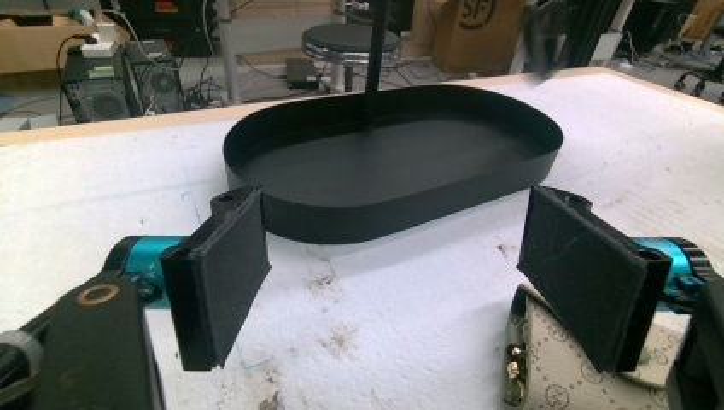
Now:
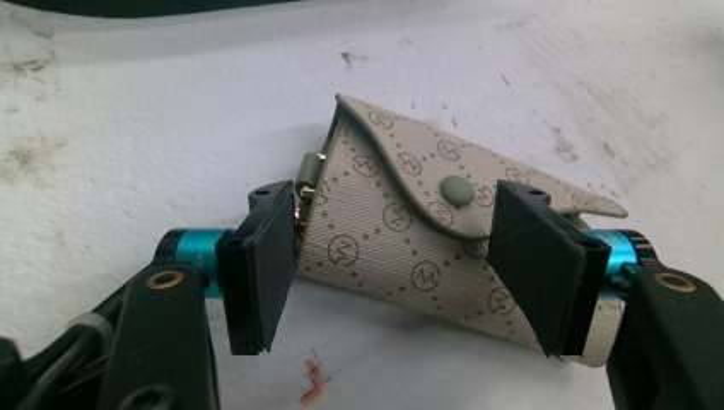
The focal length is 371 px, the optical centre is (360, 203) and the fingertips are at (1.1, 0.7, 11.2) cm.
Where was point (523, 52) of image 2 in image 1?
[631, 223]
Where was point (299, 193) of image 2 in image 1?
[511, 353]
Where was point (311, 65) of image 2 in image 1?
[480, 258]
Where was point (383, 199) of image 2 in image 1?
[577, 358]
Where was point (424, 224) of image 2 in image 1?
[614, 378]
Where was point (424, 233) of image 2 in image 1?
[616, 385]
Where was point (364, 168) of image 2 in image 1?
[557, 334]
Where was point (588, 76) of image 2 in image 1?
[697, 235]
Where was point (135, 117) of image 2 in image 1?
[388, 308]
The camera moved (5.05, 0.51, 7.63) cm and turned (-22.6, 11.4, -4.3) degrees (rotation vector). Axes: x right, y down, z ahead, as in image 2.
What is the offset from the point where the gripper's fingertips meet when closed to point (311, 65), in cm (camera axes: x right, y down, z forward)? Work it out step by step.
In image 1: (480, 258)
Lens distortion: small
With the camera's turn undone = (480, 258) rotated by (22.6, -11.4, 4.3) degrees = (404, 116)
Shift in x = 404 - 311 = 93 px
Pixels from centre = 404 - 360 = 44 px
Depth = (focal length * move right - pixels from centre * move ahead) / shift = (371 * 5.05 - 44 * 7.63) / 93 = (1873.55 - 335.72) / 93 = 1537.83 / 93 = 16.5 cm
Right of the camera = (x - centre x) * depth / focal length = (311 - 360) * 16.5 / 371 = -2.2 cm
Down from the camera = (y - centre y) * depth / focal length = (65 - 203) * 16.5 / 371 = -6.1 cm
Offset = (right, down, depth) - fingertips = (-2.2, -6.1, 16.5) - (1.1, 0.7, 11.2) = (-3.3, -6.8, 5.3) cm
Would the fingertips close on that exact spot? no
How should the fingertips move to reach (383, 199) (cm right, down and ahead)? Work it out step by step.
In image 1: (577, 358)
Lens distortion: small
With the camera's turn undone = (577, 358) rotated by (22.6, -11.4, 4.3) degrees = (469, 208)
Shift in x = 469 - 383 = 86 px
Pixels from centre = 469 - 360 = 109 px
Depth = (focal length * move right - pixels from centre * move ahead) / shift = (371 * 5.05 - 109 * 7.63) / 86 = (1873.55 - 831.67) / 86 = 1041.88 / 86 = 12.1 cm
Right of the camera = (x - centre x) * depth / focal length = (383 - 360) * 12.1 / 371 = 0.8 cm
Down from the camera = (y - centre y) * depth / focal length = (199 - 203) * 12.1 / 371 = -0.1 cm
Offset = (right, down, depth) - fingertips = (0.8, -0.1, 12.1) - (1.1, 0.7, 11.2) = (-0.3, -0.8, 0.9) cm
Would the fingertips close on that exact spot? maybe
